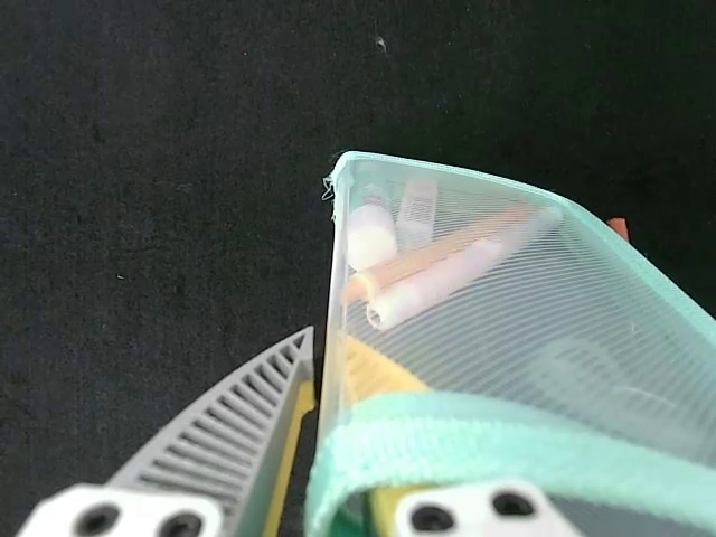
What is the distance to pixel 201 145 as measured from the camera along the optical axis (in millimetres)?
225

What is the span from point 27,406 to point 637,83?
1.066 feet

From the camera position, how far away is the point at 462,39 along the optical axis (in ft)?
0.702

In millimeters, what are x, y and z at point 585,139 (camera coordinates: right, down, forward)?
(105, -54, 225)

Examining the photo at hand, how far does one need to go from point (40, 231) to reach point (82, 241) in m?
0.019

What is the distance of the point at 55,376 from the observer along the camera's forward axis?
0.832 feet

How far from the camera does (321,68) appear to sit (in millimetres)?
217

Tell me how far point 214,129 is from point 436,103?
0.098 metres

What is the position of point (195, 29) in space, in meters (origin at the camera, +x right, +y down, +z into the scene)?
(-0.063, -0.097, 0.213)

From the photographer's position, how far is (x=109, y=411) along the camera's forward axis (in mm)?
259

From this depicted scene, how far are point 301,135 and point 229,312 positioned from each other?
91 millimetres

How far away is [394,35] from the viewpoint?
0.213m

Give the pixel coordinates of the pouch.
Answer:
[492,324]

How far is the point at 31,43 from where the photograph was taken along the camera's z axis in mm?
214

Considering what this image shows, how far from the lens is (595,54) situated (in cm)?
21.5
